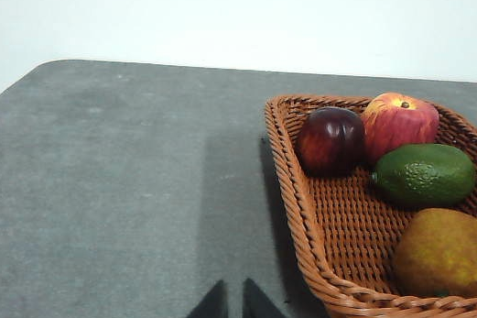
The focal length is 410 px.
lateral gap from the jaws to the green fruit at pixel column 417, row 175: 14.2 centimeters to the right
lateral gap from the jaws to the basket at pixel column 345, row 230: 8.5 centimeters to the right
the basket camera depth: 32.7 centimeters
